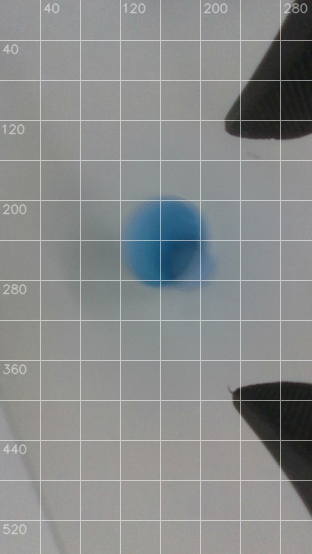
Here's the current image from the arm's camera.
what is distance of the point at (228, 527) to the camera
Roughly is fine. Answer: 0.34 metres.
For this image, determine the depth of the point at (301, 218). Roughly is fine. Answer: 0.35 metres.
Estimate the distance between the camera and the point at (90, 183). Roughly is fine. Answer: 0.42 metres.
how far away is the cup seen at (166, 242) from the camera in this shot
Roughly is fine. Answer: 0.38 metres.
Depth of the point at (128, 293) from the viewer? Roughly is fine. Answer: 0.39 metres.
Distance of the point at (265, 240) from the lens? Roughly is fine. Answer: 0.36 metres.
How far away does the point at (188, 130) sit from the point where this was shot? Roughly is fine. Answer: 0.39 metres.
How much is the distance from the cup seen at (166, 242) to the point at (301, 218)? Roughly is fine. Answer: 0.12 metres.
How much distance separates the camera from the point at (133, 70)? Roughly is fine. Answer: 0.41 metres.
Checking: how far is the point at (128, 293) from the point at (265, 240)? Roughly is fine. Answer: 0.14 metres.
